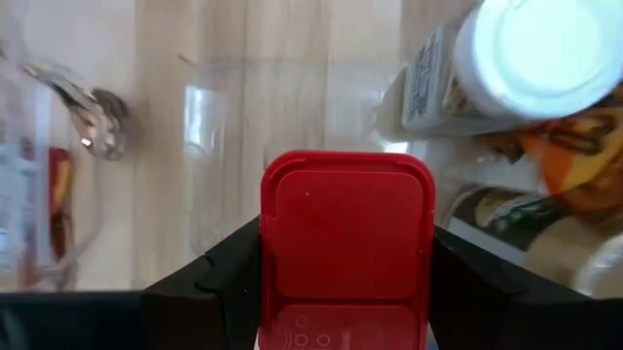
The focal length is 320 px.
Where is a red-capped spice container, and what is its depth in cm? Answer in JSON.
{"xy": [348, 200], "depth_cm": 8.1}
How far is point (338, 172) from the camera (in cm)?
8.1
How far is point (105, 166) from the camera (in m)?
0.221
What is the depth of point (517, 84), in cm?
9.3
